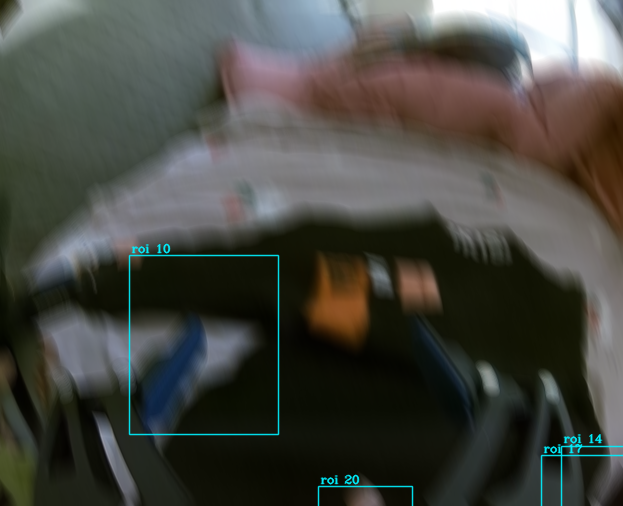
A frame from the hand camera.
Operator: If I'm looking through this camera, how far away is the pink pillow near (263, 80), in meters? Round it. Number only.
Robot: 0.59
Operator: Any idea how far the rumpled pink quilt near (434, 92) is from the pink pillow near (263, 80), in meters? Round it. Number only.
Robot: 0.46
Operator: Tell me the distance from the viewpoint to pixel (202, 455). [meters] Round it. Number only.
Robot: 0.12
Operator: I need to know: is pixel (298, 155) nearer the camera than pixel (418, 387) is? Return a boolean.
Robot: false
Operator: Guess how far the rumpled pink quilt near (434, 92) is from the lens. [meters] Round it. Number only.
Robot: 0.42
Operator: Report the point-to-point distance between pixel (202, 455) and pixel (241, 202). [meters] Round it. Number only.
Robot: 0.33
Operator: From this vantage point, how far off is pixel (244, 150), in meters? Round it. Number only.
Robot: 0.51
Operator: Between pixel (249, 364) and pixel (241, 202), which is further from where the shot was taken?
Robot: pixel (241, 202)
